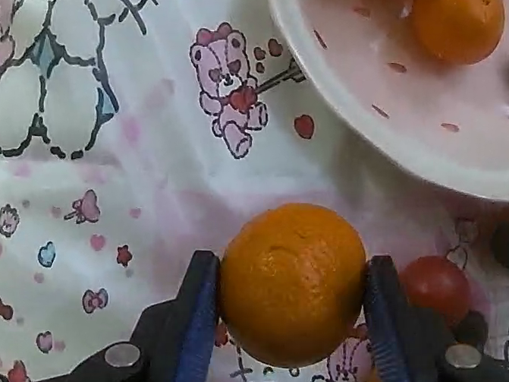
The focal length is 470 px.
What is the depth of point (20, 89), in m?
0.148
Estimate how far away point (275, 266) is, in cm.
10.4
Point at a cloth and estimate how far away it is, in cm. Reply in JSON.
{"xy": [74, 99], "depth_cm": 14.9}
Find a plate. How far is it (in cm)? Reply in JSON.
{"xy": [462, 130], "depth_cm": 20.1}
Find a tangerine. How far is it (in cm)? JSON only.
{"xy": [293, 266], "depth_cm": 10.4}
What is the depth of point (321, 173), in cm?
18.1
